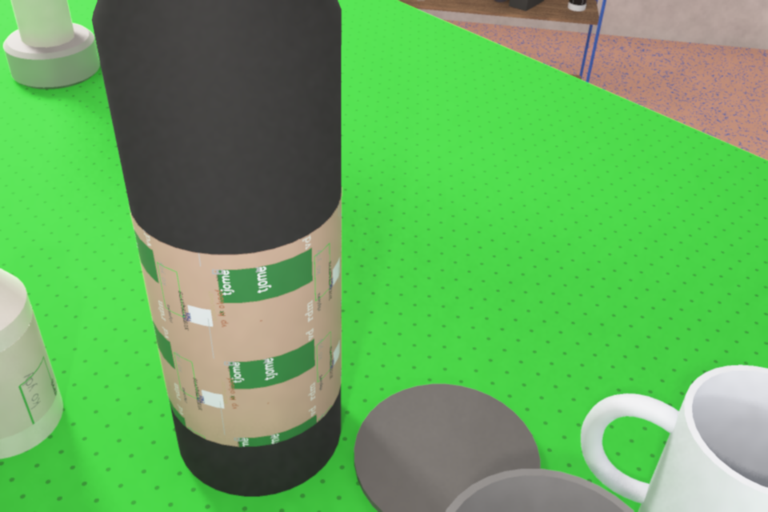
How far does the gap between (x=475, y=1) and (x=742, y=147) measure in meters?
0.99

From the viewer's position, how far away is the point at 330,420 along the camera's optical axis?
394 millimetres

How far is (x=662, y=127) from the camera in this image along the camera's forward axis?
706 mm

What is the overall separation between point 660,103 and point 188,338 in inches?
101.91

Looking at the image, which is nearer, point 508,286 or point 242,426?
point 242,426

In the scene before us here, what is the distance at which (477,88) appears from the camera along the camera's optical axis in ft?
2.47

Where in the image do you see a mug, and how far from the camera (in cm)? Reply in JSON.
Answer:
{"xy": [685, 454], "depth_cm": 32.2}

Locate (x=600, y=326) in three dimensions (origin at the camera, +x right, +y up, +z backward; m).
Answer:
(0.138, -0.044, -0.500)

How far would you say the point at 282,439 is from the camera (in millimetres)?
372

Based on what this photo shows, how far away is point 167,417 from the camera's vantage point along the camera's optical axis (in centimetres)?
43.1

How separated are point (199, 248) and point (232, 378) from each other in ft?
0.23

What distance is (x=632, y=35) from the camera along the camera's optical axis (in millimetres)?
3076

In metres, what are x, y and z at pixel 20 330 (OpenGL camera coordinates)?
(-0.174, -0.036, -0.377)

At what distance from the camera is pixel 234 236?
292 mm

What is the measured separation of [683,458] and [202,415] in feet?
0.69

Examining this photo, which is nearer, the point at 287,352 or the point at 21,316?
the point at 287,352

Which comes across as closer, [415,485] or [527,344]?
[415,485]

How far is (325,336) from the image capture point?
0.35 meters
